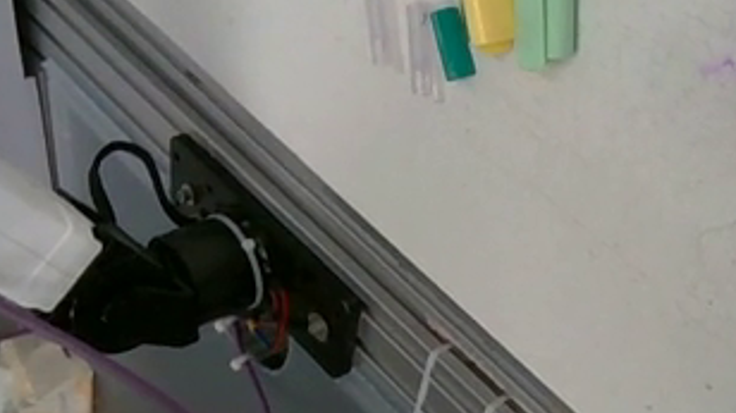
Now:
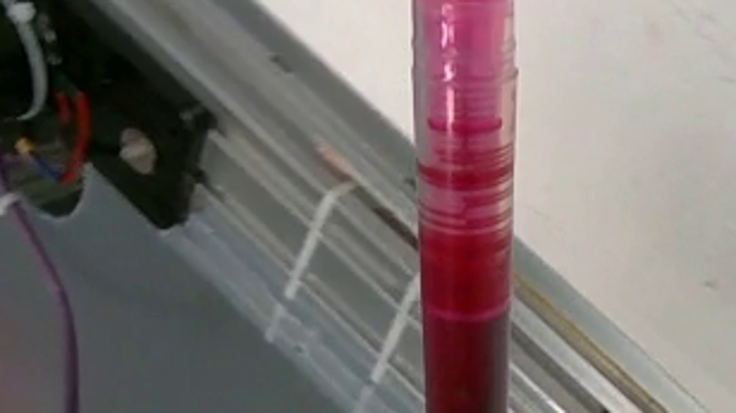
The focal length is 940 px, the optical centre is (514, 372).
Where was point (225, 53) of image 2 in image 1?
[368, 264]
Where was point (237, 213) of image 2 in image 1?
[382, 368]
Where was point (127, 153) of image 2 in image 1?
[312, 329]
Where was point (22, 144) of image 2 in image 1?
[250, 323]
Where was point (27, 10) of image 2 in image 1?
[251, 243]
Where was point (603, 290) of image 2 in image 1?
out of view
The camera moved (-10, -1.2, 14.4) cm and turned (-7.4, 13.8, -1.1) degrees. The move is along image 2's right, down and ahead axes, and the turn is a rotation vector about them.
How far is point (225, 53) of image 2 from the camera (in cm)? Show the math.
Same point in image 1: (368, 264)
Lens distortion: small
Corrected for the turn = (368, 264) rotated by (7.4, -13.8, 1.1) degrees = (118, 120)
Disparity in x = 118 - 225 = -107 px
Pixels from centre = 118 - 514 = -396 px
Depth = (focal length × move right - pixels from centre × move ahead) / disparity = (940 × (-10) - (-396) × 14.4) / (-107) = (-9400 - (-5702.4)) / (-107) = -3697.6 / (-107) = 34.6 cm
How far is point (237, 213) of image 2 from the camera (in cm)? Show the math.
Same point in image 1: (382, 368)
Lens distortion: small
Corrected for the turn = (382, 368) rotated by (7.4, -13.8, 1.1) degrees = (137, 236)
Disparity in x = 137 - 237 = -100 px
Pixels from centre = 137 - 514 = -377 px
Depth = (focal length × move right - pixels from centre × move ahead) / disparity = (940 × (-10) - (-377) × 14.4) / (-100) = (-9400 - (-5428.8)) / (-100) = -3971.2 / (-100) = 39.7 cm
